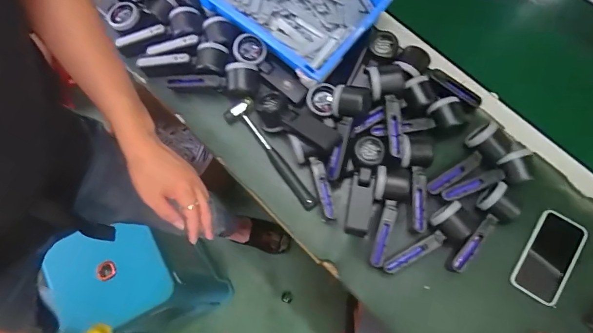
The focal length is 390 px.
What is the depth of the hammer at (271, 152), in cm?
70.7
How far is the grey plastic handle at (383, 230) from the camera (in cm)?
65.3
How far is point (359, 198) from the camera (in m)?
0.659
